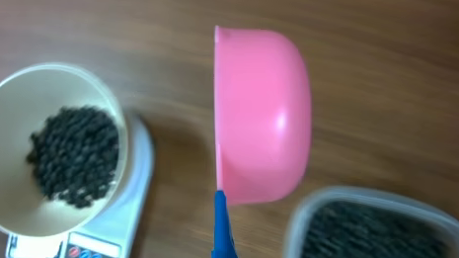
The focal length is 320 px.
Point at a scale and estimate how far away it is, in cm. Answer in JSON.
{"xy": [80, 257], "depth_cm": 37.1}
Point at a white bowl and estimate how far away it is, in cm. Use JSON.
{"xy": [51, 85], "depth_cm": 33.5}
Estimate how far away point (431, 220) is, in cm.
28.9
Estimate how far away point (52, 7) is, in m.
0.436
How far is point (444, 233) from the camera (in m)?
0.294
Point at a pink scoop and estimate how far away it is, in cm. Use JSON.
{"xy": [262, 84], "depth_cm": 11.7}
